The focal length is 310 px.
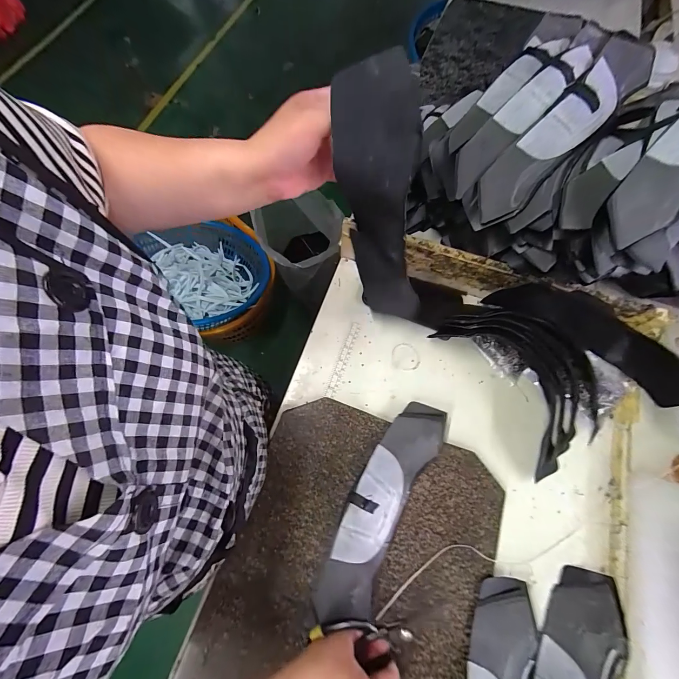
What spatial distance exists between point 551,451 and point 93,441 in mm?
541

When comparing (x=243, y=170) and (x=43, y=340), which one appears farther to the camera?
(x=243, y=170)

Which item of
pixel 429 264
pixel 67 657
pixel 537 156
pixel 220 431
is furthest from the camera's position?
pixel 429 264

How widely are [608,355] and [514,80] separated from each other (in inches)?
16.50

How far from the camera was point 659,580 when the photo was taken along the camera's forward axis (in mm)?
411

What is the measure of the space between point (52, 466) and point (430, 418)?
41.6 cm

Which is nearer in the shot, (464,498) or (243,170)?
(243,170)

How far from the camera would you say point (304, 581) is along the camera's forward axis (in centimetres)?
40.1

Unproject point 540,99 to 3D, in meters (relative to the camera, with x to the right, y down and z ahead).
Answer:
(0.254, -0.303, 0.391)

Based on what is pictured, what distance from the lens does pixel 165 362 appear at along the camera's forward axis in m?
0.213

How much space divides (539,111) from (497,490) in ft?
1.670

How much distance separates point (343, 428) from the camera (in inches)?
18.47

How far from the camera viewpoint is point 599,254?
407mm

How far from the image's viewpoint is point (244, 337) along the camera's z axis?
123.7cm

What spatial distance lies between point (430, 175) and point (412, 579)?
583 millimetres

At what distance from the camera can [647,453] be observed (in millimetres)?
474

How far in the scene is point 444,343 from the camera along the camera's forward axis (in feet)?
1.764

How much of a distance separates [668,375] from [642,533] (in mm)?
223

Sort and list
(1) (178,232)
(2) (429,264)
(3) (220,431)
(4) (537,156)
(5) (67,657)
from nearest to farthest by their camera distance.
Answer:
(5) (67,657) → (3) (220,431) → (4) (537,156) → (2) (429,264) → (1) (178,232)

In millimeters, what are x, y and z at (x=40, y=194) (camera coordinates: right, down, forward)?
(-157, -76, 162)

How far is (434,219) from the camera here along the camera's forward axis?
0.577 meters

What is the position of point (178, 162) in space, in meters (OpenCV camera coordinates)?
(-0.150, -0.164, 0.288)

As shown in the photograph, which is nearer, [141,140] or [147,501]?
[147,501]
